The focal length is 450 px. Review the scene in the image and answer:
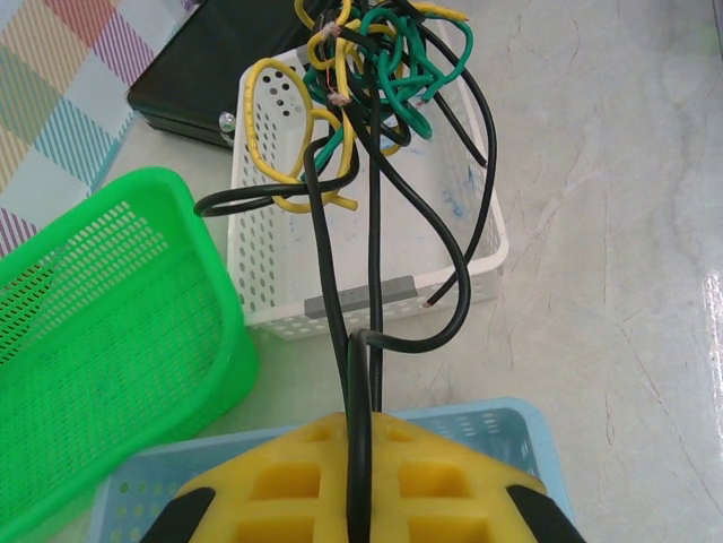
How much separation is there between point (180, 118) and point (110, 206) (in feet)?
0.487

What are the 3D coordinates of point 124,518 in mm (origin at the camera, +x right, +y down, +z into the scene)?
(-160, 171, 306)

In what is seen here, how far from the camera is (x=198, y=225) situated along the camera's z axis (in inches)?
14.47

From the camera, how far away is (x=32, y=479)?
0.422 meters

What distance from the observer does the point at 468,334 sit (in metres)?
0.351

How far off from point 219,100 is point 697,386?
50.4 centimetres

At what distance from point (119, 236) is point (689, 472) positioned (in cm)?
51.3

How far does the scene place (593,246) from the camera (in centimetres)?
35.0

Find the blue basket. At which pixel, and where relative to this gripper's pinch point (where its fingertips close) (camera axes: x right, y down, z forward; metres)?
[486, 424], offset (0.081, 0.059, 0.183)

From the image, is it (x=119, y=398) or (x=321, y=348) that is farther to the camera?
(x=119, y=398)

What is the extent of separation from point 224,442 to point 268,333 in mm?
138

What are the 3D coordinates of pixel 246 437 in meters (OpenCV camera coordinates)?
(-0.069, 0.105, 0.283)

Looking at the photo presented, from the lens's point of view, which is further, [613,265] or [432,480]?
[613,265]

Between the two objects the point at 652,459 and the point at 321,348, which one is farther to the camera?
the point at 321,348

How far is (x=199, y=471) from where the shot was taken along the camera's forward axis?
338 mm

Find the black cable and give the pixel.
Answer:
[329,281]

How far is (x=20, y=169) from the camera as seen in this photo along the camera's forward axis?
0.553 m

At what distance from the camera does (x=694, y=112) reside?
372 millimetres

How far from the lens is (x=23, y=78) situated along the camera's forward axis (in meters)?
0.552
